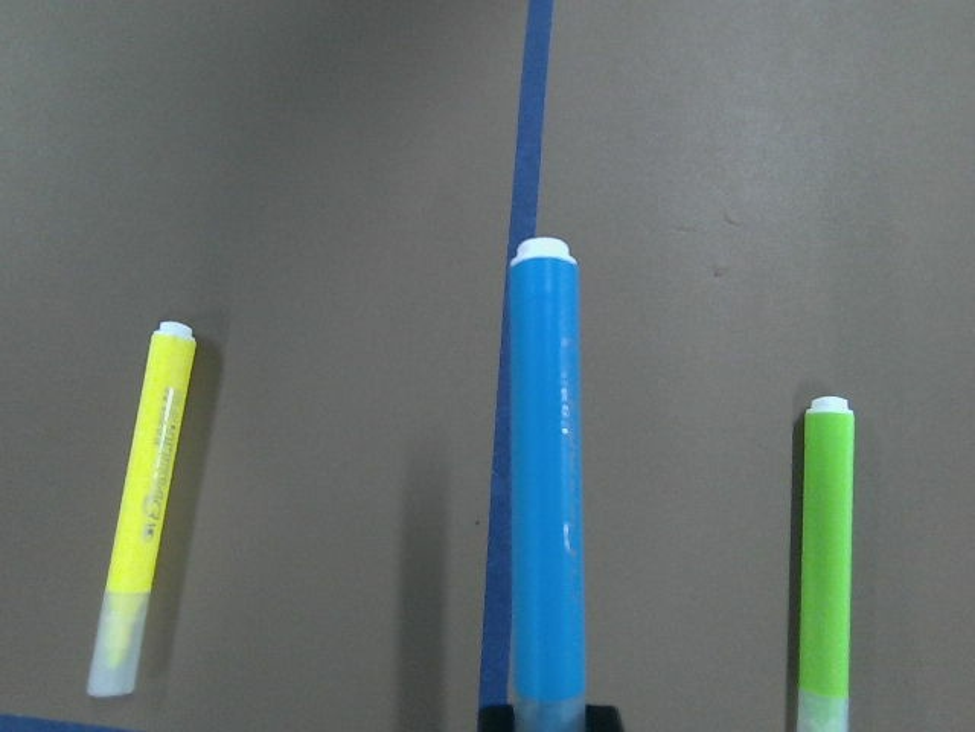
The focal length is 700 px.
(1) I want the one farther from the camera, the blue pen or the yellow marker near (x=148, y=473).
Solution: the yellow marker
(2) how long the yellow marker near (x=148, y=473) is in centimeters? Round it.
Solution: 14 cm
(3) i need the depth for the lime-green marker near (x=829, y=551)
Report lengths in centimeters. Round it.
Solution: 23 cm
